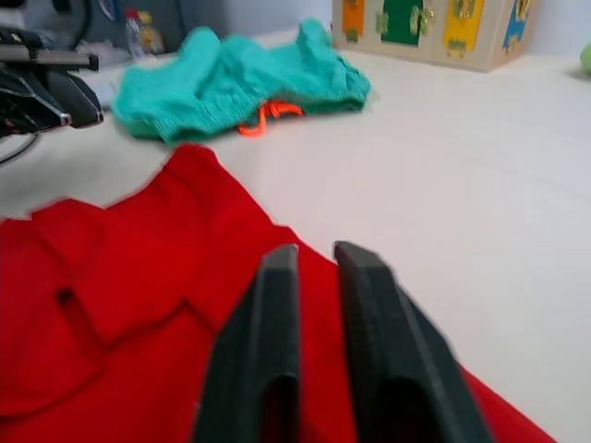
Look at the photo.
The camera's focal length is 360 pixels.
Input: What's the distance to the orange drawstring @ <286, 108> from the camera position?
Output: 37.7 cm
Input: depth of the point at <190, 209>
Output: 23.6 cm
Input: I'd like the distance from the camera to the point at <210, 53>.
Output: 49.6 cm
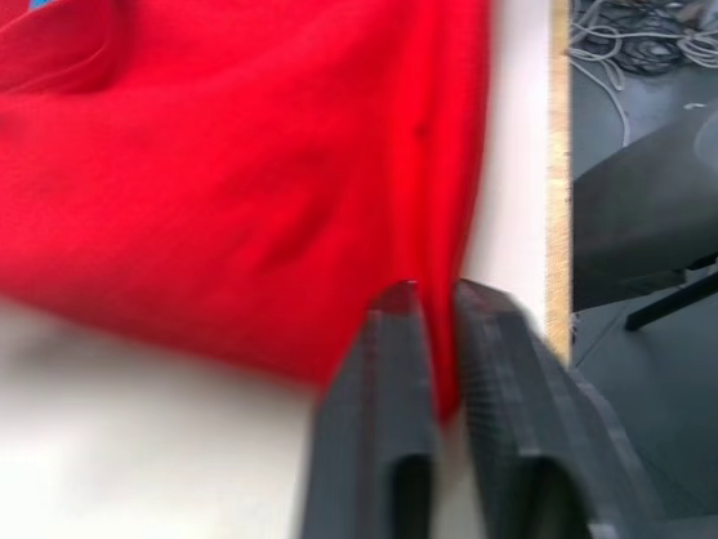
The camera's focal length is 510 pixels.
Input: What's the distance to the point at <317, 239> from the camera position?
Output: 10.6 cm
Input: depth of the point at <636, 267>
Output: 33.9 cm
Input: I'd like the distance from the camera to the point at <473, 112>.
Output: 11.8 cm
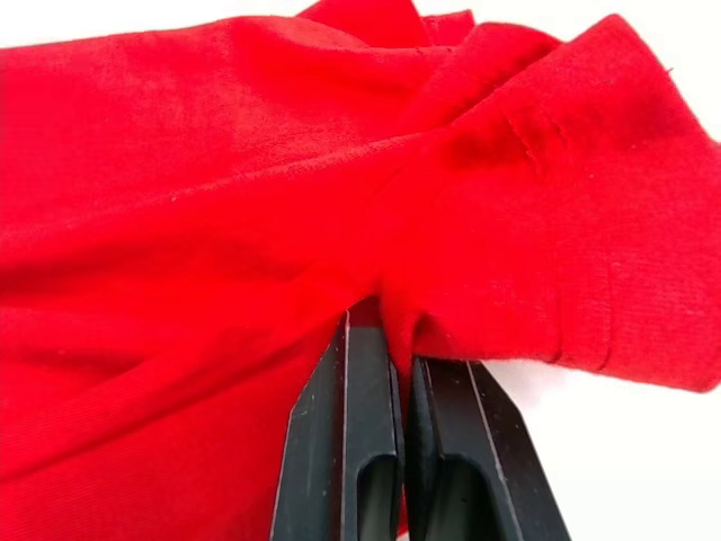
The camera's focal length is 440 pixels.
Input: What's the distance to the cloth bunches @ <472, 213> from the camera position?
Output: 7.3 cm
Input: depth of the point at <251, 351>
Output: 9.1 cm
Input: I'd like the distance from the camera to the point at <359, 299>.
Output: 8.8 cm
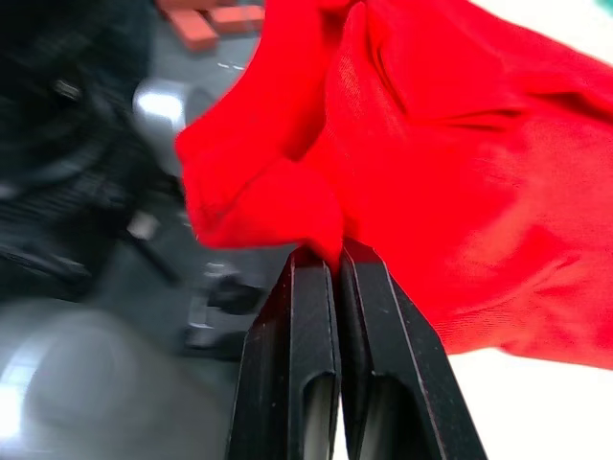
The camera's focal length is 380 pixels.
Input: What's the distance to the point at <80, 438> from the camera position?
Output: 22.1 cm
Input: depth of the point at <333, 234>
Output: 8.0 cm
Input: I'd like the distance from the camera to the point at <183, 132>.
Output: 11.8 cm
